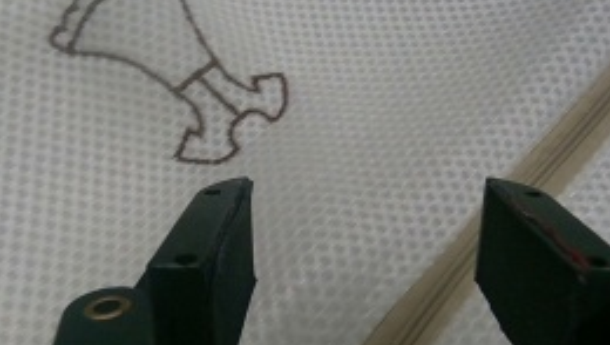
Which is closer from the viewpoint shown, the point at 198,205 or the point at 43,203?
the point at 198,205

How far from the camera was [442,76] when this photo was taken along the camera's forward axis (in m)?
0.20

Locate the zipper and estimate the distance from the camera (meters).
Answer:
[526, 167], 0.170 meters

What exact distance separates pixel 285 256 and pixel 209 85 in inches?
2.78

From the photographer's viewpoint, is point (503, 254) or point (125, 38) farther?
point (125, 38)

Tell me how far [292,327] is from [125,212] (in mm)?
68

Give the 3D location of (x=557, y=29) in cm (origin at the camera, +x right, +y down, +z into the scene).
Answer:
(9.7, -5.5, 19.4)

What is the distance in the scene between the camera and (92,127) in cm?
17.4

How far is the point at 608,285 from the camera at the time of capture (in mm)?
68

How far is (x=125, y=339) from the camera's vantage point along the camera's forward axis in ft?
0.21

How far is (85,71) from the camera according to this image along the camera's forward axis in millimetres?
179

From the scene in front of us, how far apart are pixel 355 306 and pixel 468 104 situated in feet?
0.28

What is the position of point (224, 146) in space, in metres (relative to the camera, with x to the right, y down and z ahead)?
(-0.028, -0.009, 0.175)

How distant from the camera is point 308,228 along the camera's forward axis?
156mm

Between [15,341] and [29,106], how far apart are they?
3.06 inches

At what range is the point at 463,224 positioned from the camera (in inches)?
6.29

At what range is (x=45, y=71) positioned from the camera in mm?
177

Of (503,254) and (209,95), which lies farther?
(209,95)
